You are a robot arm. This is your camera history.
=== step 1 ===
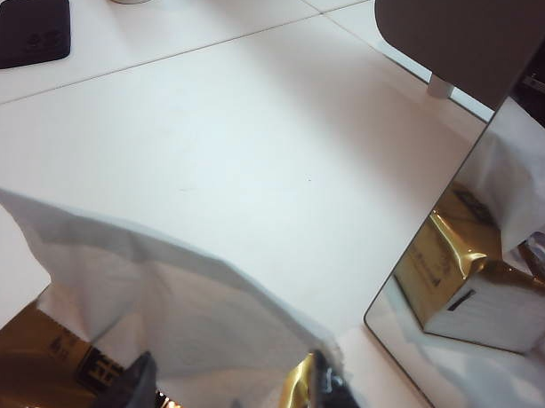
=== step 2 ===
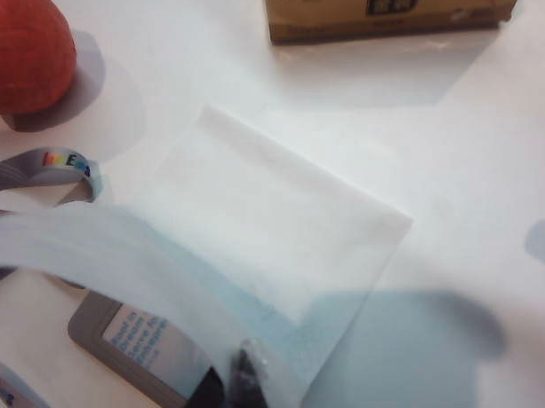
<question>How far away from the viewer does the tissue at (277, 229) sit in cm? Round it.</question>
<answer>approximately 21 centimetres</answer>
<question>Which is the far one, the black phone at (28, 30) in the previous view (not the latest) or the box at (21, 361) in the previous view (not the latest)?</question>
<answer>the black phone</answer>
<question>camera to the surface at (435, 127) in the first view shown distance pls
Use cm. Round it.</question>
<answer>approximately 36 centimetres</answer>
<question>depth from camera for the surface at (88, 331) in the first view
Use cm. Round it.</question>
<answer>approximately 16 centimetres</answer>
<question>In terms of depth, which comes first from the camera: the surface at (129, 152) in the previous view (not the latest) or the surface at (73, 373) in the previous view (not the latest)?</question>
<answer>the surface at (73, 373) in the previous view (not the latest)</answer>
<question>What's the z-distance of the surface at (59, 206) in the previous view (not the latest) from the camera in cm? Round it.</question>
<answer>approximately 30 centimetres</answer>
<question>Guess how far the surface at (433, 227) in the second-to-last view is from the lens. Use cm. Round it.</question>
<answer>approximately 18 centimetres</answer>
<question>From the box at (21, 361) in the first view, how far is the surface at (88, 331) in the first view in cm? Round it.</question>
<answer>approximately 3 centimetres</answer>
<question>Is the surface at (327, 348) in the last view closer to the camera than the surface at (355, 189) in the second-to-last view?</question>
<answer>yep</answer>
